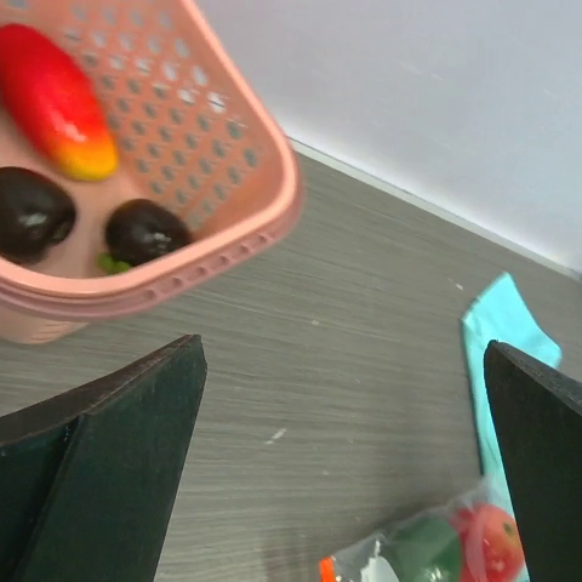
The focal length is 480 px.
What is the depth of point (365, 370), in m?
0.515
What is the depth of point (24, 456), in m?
0.066
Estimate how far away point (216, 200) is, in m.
0.365
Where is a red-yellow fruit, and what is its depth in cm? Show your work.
Pixel: (53, 97)
Endpoints: (18, 128), (86, 76)
Span in pixels = √((86 − 18)² + (128 − 76)²) = 86 px
Real span ≈ 6.6 cm
Depth = focal length × real span / span in pixels = 480 × 6.6 / 86 = 36.8 cm
